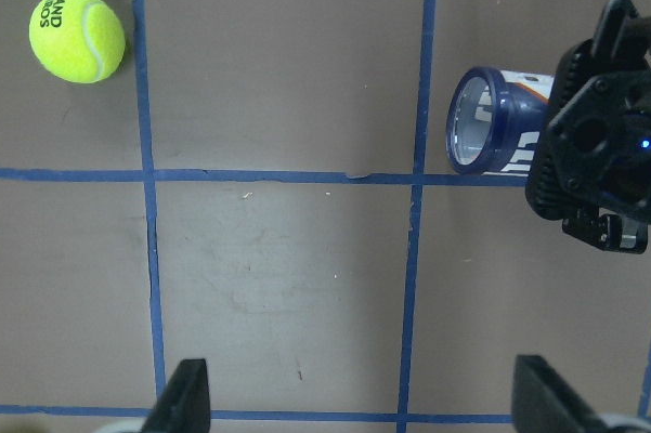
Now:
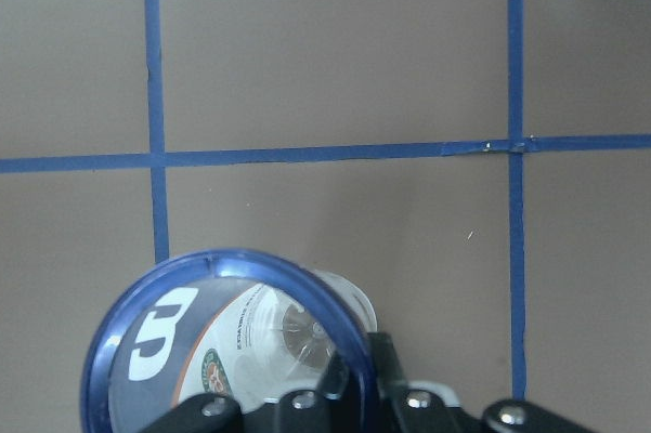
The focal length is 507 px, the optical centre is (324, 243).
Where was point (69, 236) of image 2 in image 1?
out of view
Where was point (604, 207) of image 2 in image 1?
out of view
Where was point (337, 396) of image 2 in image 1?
moved
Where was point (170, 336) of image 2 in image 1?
out of view
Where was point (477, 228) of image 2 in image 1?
out of view
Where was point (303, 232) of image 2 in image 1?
out of view
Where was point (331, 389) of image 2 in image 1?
moved
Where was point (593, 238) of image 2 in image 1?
out of view
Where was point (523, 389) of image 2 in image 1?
out of view
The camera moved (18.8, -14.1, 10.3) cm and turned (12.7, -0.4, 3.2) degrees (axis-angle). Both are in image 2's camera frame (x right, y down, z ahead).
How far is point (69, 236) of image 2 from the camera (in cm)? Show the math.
Same point in image 1: out of view, so can't triangulate
Depth by eye ≈ 34.0 cm
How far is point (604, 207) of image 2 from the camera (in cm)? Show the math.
Same point in image 1: out of view, so can't triangulate
Depth by eye ≈ 34.0 cm
